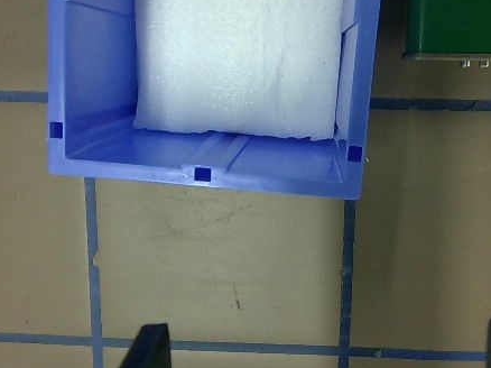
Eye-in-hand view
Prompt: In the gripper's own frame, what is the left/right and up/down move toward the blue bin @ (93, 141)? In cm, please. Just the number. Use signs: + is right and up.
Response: [-14.7, 3.9]

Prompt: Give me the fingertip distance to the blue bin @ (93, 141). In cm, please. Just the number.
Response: 25.8

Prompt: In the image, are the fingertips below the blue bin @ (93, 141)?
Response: yes

